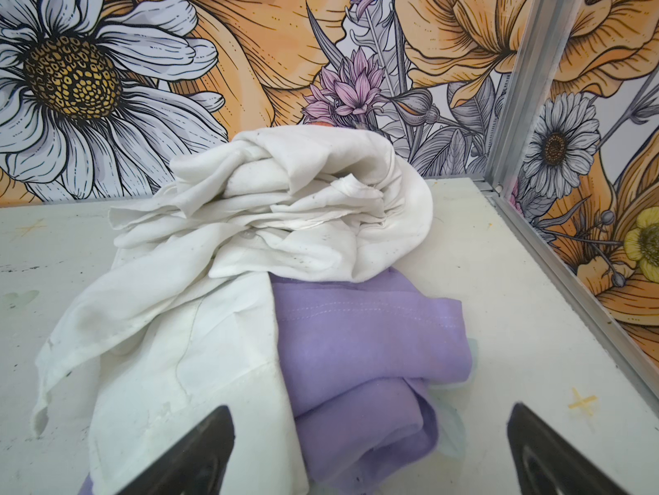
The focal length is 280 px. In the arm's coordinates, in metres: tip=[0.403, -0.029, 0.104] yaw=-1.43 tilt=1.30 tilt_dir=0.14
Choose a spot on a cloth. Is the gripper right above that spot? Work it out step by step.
Cloth: at (368, 342)
Going straight down, the gripper lands at: (368, 475)
Error right in the picture ≈ 0.000 m
Error up in the picture ≈ 0.054 m
Picture right, in the arm's axes = (cos(yaw), sin(yaw)) = (cos(-1.43), sin(-1.43)) = (0.140, -0.990)
Picture up, in the arm's axes = (-sin(yaw), cos(yaw)) = (0.990, 0.140)
Move = error right × picture right + error up × picture up = 0.000 × (0.140, -0.990) + 0.054 × (0.990, 0.140) = (0.053, 0.008) m
Target = tip + move = (0.403, -0.029) + (0.053, 0.008) = (0.456, -0.021) m
Length of the move = √(0.053² + 0.008²) = 0.054 m
Lined up (within 0.02 m)? 0.054 ≥ 0.02, so no
